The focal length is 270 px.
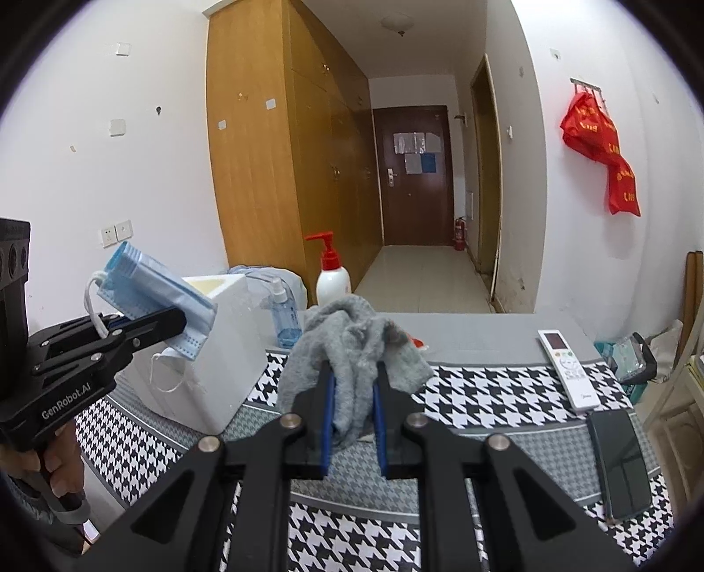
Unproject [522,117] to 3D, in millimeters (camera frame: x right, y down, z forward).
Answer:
(921, -988, 991)

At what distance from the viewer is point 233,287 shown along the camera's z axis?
0.334 m

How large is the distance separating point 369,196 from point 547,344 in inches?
120.13

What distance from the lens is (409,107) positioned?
2.937m

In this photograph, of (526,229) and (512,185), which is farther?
(512,185)

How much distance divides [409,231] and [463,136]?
5.217 feet

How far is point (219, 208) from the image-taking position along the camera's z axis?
1.502 meters

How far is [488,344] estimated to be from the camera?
0.410m

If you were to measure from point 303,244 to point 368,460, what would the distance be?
1.353 metres

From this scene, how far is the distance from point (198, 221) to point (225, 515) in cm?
166.3

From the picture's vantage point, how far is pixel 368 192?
2986 millimetres

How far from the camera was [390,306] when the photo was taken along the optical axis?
7.233 feet

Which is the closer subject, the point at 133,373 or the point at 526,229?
the point at 133,373

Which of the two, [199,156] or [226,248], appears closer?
[199,156]

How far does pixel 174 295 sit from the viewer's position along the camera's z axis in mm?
143

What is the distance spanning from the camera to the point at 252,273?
1.511 meters

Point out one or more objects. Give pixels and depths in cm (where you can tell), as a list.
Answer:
- small blue spray bottle (284, 321): 45.2 cm
- table (484, 396): 31.1 cm
- dark phone (621, 462)
- grey sock (352, 348): 12.0 cm
- white remote (568, 370): 28.9 cm

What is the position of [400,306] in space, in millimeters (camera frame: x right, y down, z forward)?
(388, 58, 2170)
